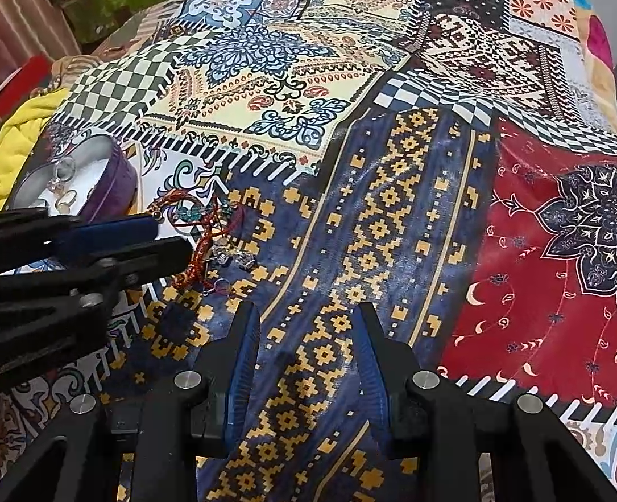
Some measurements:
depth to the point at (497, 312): 14 centimeters
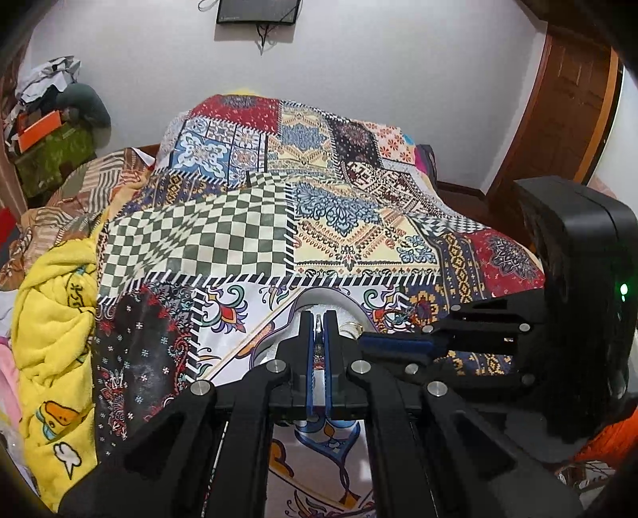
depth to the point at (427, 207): 53 centimeters
